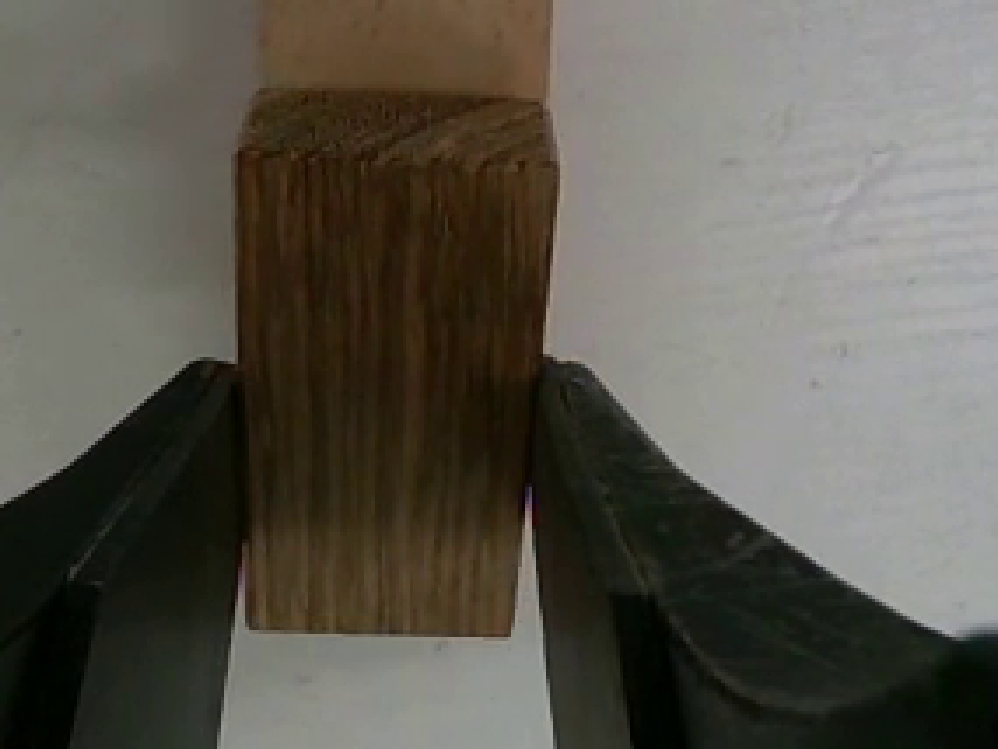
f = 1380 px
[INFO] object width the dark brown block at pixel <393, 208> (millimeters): 29
